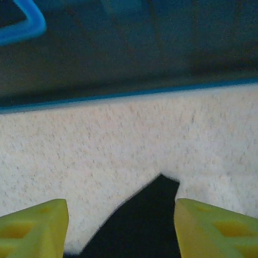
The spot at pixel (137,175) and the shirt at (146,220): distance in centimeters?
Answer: 6.0 cm
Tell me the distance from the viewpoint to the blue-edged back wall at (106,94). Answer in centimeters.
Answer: 34.8 cm
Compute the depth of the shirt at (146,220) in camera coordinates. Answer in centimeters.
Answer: 25.6 cm
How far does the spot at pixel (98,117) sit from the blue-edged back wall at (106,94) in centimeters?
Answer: 4.2 cm
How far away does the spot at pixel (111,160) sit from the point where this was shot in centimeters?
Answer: 30.9 cm
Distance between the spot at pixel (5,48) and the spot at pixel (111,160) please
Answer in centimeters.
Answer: 20.2 cm
